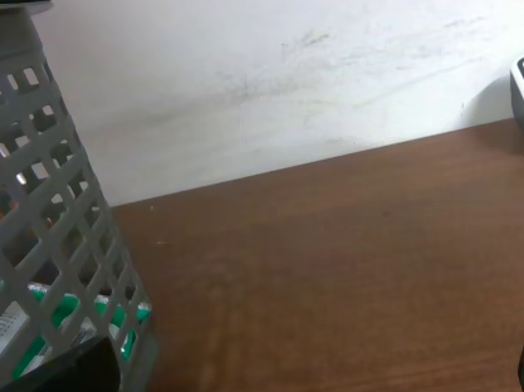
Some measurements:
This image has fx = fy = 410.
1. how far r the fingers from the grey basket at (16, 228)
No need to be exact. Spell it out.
twenty centimetres
